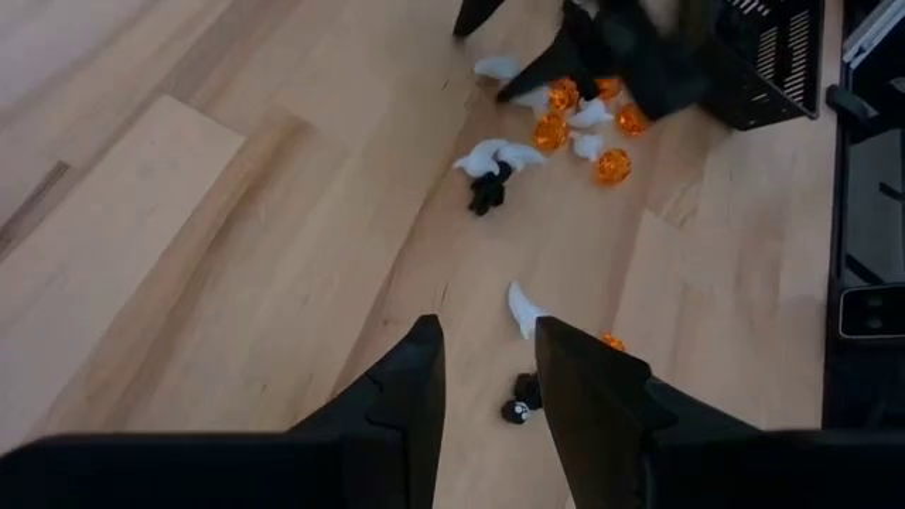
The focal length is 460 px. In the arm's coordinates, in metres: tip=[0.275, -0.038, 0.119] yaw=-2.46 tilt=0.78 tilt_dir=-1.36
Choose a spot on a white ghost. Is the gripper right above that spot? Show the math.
White ghost: at (591, 115)
Spot straight below the gripper: (370, 377)
Gap right in the image ≈ 0.135 m
Gap up in the image ≈ 0.175 m
Image right, in the arm's axes = (cos(yaw), sin(yaw)) = (cos(-2.46), sin(-2.46)) = (-0.777, -0.630)
Image up, in the arm's axes = (-sin(yaw), cos(yaw)) = (0.630, -0.777)
Move = gap right × image right + gap up × image up = 0.135 × (-0.777, -0.630) + 0.175 × (0.630, -0.777) = (0.005, -0.221) m
New position = tip + move = (0.275, -0.038) + (0.005, -0.221) = (0.280, -0.259) m
Distance to move = √(0.005² + (-0.221)²) = 0.221 m
Lined up (within 0.02 m)? 0.221 ≥ 0.02, so no
